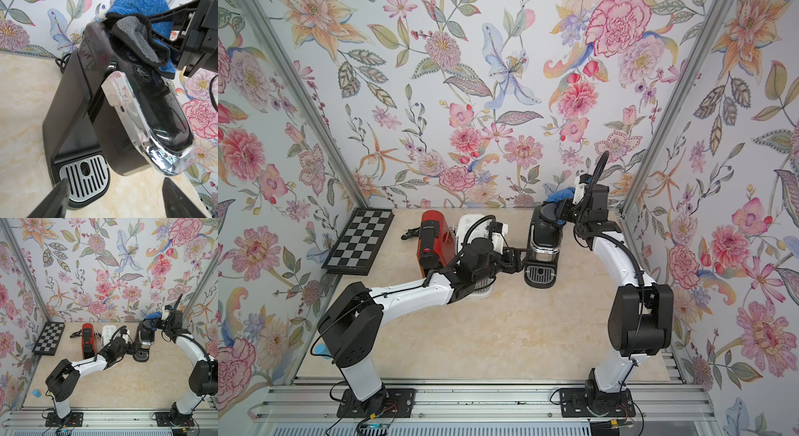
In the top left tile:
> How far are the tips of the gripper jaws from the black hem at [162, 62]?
13.4 centimetres
